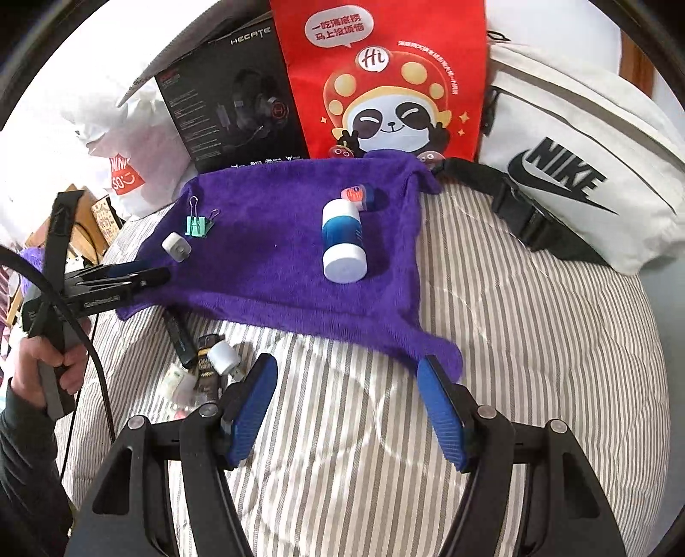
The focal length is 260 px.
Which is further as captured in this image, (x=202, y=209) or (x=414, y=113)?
(x=202, y=209)

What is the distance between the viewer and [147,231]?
0.361 meters

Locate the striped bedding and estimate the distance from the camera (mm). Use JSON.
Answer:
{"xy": [514, 343], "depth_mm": 180}

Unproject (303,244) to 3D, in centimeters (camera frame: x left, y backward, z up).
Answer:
(4.5, -26.2, 4.7)

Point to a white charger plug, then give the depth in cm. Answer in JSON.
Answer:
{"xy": [177, 247], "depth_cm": 27.0}

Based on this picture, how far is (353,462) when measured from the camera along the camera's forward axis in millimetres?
153

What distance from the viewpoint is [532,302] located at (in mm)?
196

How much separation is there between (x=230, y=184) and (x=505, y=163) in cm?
37.2

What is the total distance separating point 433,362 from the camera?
0.104 metres

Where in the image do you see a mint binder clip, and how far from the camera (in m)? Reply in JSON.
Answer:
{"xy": [196, 226], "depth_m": 0.298}

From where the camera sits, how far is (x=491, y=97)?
213mm

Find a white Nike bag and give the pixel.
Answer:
(570, 172)

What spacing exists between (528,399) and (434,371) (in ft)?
0.417

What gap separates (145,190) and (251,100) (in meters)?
0.241

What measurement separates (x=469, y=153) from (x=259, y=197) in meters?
0.285

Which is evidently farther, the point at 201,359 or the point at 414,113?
the point at 414,113

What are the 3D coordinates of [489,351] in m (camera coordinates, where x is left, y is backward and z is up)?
(-0.111, -0.181, -0.047)

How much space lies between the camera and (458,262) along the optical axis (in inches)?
9.13

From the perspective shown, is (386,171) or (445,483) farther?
(386,171)

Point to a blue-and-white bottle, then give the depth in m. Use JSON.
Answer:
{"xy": [343, 240], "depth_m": 0.211}

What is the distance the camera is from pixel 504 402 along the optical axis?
0.157 meters

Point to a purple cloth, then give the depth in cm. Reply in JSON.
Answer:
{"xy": [278, 257], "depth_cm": 25.8}

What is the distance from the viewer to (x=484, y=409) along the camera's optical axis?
73 mm
